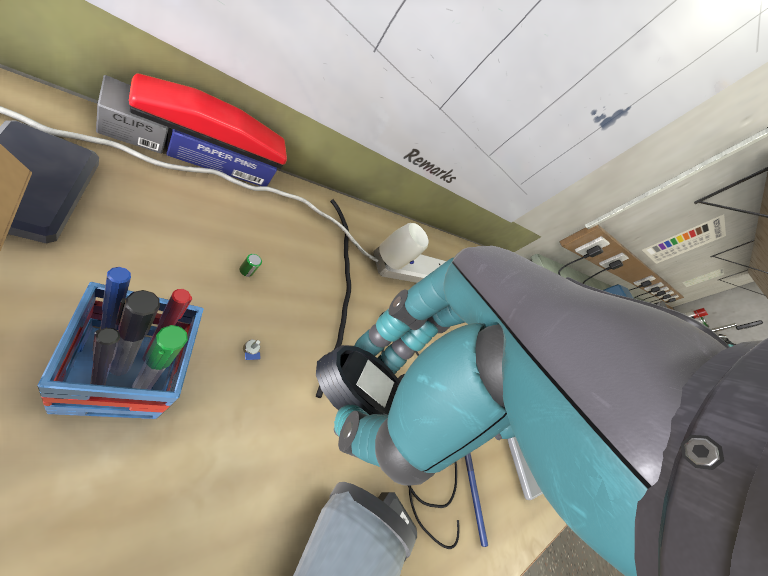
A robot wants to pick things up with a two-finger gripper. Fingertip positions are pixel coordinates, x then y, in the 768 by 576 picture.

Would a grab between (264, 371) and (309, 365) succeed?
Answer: No

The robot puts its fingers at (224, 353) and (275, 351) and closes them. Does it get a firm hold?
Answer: Yes

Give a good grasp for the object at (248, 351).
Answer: [[233, 350], [268, 349]]

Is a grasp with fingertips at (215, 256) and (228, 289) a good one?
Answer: No

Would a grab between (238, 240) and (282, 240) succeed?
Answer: No

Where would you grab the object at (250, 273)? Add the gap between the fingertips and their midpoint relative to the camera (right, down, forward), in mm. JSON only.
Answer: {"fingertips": [[233, 259], [262, 278]], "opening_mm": 39, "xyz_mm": [-167, -23, 384]}

